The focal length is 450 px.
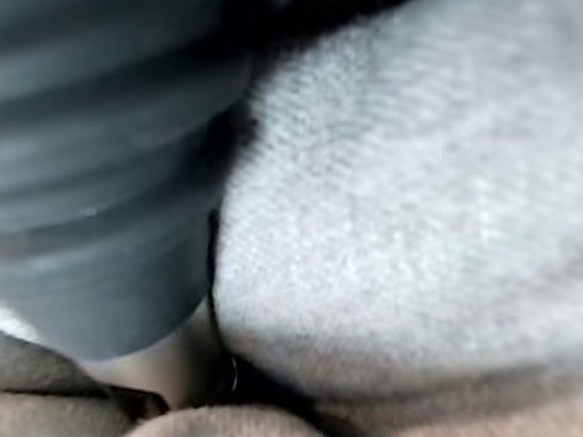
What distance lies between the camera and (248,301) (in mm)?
62

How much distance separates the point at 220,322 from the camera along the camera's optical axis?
66 mm

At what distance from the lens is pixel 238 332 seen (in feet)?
0.216

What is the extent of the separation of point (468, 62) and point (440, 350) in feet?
0.119

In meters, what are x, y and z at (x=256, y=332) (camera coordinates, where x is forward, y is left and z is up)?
(0.065, 0.005, -0.017)

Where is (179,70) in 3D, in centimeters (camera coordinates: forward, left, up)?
(4.1, 1.0, 1.4)

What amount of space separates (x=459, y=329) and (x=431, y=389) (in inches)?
0.45

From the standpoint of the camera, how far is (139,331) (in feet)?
0.193

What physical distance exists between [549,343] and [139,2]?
0.058m

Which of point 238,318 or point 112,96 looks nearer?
point 112,96

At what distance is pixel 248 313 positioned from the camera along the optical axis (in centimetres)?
6.3

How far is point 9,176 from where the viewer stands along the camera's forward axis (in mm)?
39

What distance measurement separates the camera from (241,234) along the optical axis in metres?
0.060

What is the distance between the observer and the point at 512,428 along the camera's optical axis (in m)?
0.061

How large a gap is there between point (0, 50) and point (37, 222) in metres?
0.018

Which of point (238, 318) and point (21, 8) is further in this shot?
point (238, 318)

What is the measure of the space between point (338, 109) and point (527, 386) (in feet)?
0.144

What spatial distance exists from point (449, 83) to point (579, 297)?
0.094ft

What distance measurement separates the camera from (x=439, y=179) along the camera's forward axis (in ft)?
0.175

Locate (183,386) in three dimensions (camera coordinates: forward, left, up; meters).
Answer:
(0.070, 0.017, -0.026)
